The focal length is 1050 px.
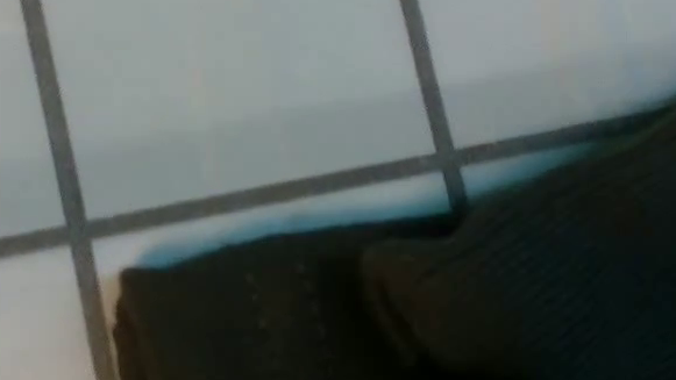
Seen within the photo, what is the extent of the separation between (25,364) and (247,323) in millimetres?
26

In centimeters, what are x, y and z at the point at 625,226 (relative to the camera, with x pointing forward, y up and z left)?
(13.0, -0.4, -3.4)

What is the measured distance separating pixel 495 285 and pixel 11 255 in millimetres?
56

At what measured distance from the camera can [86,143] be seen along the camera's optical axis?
12.5 cm

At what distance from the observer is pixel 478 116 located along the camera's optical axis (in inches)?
5.55

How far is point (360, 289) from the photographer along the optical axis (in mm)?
125

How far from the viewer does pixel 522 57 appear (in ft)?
0.473

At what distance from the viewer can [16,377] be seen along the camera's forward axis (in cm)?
11.9

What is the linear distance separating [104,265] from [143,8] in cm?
3.3

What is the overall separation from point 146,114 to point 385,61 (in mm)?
32

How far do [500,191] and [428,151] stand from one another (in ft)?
0.036

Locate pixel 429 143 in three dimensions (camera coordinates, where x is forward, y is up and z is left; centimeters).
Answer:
(13.8, 0.6, -1.2)

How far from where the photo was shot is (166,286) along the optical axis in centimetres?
12.2

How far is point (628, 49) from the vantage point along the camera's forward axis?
149 mm

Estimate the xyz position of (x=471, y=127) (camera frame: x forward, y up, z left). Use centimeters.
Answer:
(14.0, 0.8, -1.7)

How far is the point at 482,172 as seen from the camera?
5.51 inches

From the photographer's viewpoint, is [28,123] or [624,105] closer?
[28,123]

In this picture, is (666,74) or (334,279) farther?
(666,74)

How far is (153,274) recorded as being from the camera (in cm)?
12.4

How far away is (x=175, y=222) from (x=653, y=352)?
0.192 feet

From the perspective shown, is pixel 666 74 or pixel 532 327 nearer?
pixel 532 327
